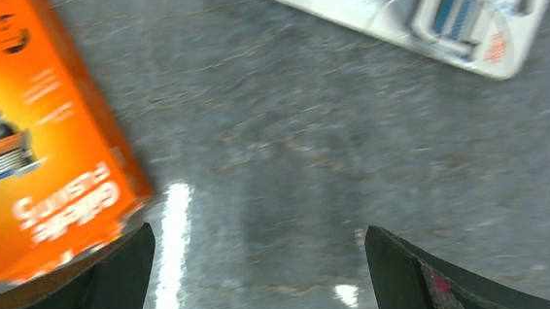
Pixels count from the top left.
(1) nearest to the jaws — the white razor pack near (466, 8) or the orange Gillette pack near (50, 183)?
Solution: I'd say the orange Gillette pack.
